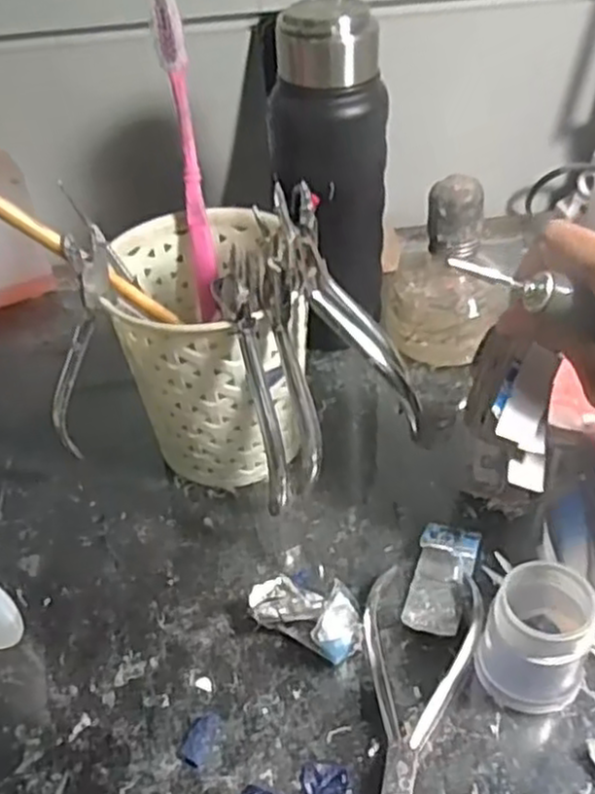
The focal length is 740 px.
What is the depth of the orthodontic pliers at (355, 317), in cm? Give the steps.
Edges: (291, 198), (420, 436)
Real span parallel to the image plane ~ 12.2 cm
Span in the image = sqrt((420 - 291)**2 + (436 - 198)**2) = 271 px
Distance = focal length * real span / span in the image = 740 * 12.2 / 271 = 33.3 cm
